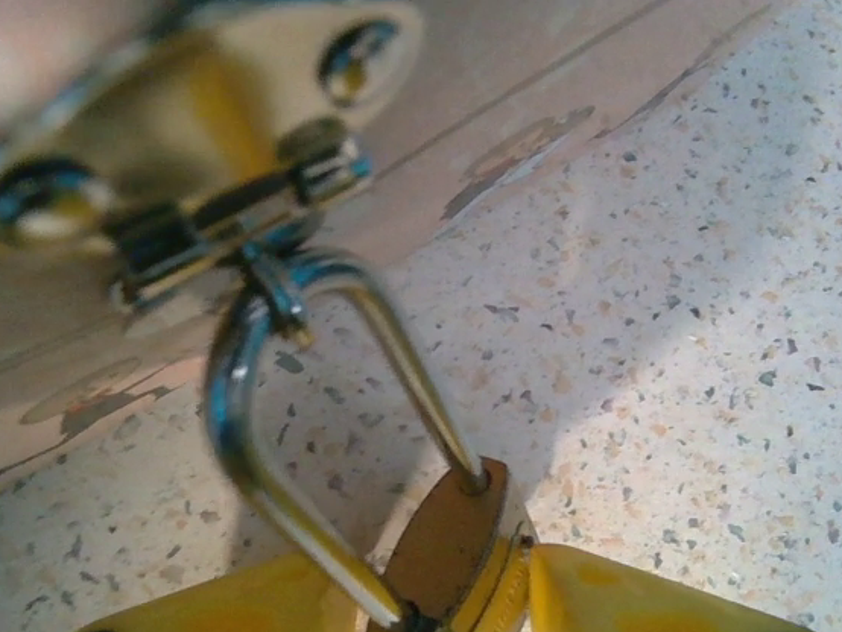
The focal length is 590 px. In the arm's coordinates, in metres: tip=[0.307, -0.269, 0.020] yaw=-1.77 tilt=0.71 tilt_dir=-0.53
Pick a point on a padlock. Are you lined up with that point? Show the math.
Padlock: pixel (456, 582)
Spot straight below the gripper: (441, 576)
Error right in the picture ≈ -0.001 m
Error up in the picture ≈ 0.002 m
Picture right, in the arm's axes = (cos(yaw), sin(yaw)) = (cos(-1.77), sin(-1.77)) = (-0.198, -0.980)
Picture up, in the arm's axes = (-sin(yaw), cos(yaw)) = (0.980, -0.198)
Move = error right × picture right + error up × picture up = -0.001 × (-0.198, -0.980) + 0.002 × (0.980, -0.198) = (0.002, 0.001) m
Target = tip + move = (0.307, -0.269) + (0.002, 0.001) = (0.309, -0.268) m
Length of the move = √(0.002² + 0.001²) = 0.002 m
Lined up (within 0.02 m)? 0.002 < 0.02, so yes
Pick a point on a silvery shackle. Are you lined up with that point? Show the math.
Silvery shackle: pixel (234, 404)
Spot straight below the gripper: (441, 576)
Error right in the picture ≈ -0.030 m
Error up in the picture ≈ 0.022 m
Picture right, in the arm's axes = (cos(yaw), sin(yaw)) = (cos(-1.77), sin(-1.77)) = (-0.198, -0.980)
Picture up, in the arm's axes = (-sin(yaw), cos(yaw)) = (0.980, -0.198)
Move = error right × picture right + error up × picture up = -0.030 × (-0.198, -0.980) + 0.022 × (0.980, -0.198) = (0.028, 0.025) m
Target = tip + move = (0.307, -0.269) + (0.028, 0.025) = (0.335, -0.244) m
Length of the move = √(0.028² + 0.025²) = 0.038 m
Lined up (within 0.02 m)? 0.038 ≥ 0.02, so no
